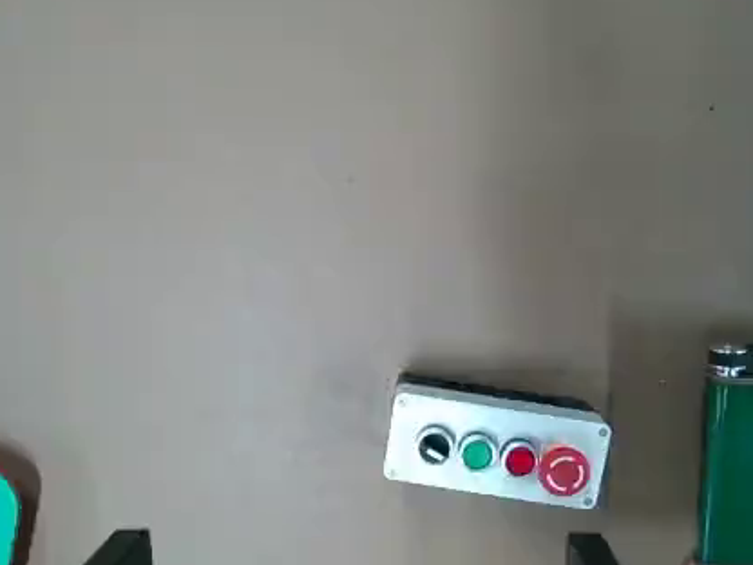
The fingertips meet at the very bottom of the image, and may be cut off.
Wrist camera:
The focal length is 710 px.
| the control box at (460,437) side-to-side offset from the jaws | right by 5 cm |
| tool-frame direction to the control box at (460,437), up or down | down |
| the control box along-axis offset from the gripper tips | 38 cm |
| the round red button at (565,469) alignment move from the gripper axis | right by 13 cm and down by 11 cm |
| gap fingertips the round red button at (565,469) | 40 cm |
